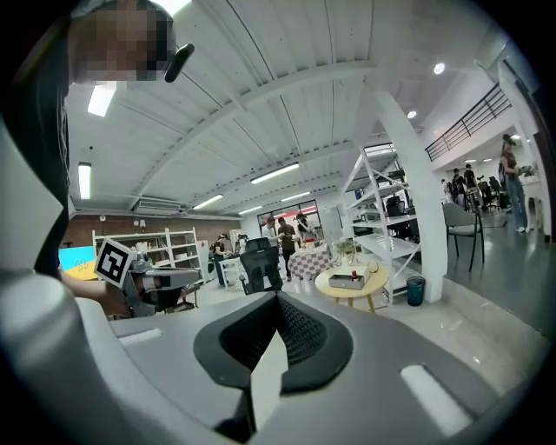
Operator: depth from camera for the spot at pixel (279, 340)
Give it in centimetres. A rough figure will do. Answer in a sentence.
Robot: The spot at pixel (279, 340) is at a depth of 122 centimetres.
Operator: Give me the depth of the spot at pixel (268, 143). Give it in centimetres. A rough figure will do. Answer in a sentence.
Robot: The distance from the camera to the spot at pixel (268, 143) comes out to 229 centimetres.
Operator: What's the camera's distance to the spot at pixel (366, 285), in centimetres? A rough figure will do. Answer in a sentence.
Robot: Judging by eye, the spot at pixel (366, 285) is 74 centimetres from the camera.
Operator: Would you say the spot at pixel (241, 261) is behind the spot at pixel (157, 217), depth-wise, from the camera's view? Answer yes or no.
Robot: No
